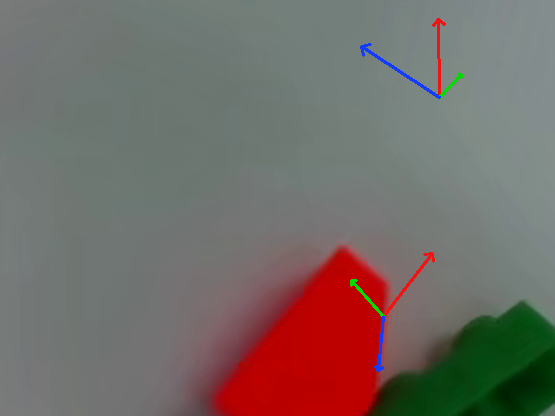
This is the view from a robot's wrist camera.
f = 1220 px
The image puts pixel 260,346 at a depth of 182 mm.
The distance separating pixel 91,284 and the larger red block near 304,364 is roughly 38 mm.
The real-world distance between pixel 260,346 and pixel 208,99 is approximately 45 mm.
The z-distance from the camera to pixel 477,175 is 204 mm.
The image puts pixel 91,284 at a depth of 195 mm.
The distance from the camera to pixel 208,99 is 203 mm.
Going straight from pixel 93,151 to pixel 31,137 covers 10 mm.
